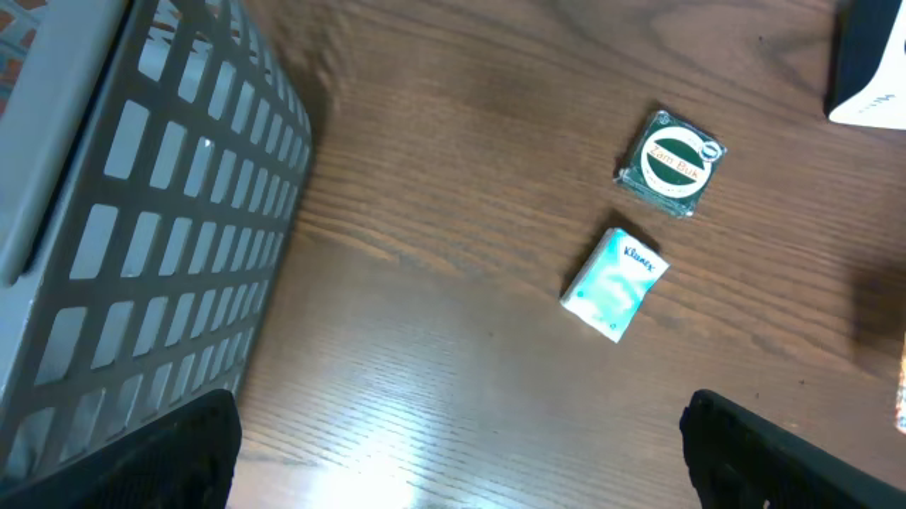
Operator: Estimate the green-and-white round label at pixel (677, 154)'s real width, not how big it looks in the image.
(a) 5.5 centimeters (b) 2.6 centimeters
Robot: (a) 5.5 centimeters
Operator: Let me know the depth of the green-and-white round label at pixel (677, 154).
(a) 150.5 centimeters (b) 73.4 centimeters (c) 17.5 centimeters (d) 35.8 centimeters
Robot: (d) 35.8 centimeters
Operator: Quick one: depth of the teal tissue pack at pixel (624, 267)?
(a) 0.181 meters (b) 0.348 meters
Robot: (b) 0.348 meters
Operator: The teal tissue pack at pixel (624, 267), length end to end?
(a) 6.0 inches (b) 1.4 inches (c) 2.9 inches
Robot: (c) 2.9 inches
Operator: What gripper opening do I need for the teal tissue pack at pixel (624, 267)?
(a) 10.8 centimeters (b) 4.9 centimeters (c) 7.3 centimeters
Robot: (b) 4.9 centimeters
